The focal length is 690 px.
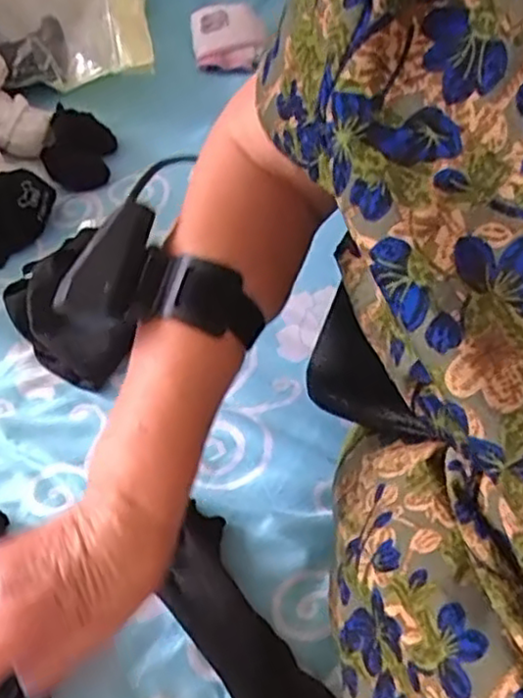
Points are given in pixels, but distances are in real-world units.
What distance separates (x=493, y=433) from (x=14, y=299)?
1.277ft

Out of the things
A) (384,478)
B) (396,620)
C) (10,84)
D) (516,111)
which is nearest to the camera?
(516,111)

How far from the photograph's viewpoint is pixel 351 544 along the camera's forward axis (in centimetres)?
33.2

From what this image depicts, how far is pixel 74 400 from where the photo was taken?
47.7 cm

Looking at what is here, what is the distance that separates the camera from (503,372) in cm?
20.0

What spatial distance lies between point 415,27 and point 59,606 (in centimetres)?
26.1

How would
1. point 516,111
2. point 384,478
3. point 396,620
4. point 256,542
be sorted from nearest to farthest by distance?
point 516,111
point 396,620
point 384,478
point 256,542

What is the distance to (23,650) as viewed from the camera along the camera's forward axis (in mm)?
287

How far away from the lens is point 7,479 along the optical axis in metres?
0.44

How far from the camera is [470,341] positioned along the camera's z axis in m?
0.20

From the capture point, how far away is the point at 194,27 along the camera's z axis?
681 mm

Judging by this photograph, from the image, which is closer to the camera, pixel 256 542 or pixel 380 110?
pixel 380 110

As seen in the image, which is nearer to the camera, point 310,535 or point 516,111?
point 516,111

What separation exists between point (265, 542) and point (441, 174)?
10.65 inches

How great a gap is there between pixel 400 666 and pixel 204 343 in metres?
0.17

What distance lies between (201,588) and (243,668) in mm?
47

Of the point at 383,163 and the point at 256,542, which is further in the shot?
the point at 256,542

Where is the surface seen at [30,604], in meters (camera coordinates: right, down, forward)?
(-0.099, 0.109, 0.290)

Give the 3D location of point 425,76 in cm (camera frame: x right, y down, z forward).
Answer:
(4.9, -8.1, 20.8)

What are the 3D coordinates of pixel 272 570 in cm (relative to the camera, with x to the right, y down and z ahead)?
(0.7, 13.1, 40.5)

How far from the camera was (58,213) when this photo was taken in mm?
585

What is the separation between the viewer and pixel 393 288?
0.21 meters

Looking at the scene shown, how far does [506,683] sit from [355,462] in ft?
0.47
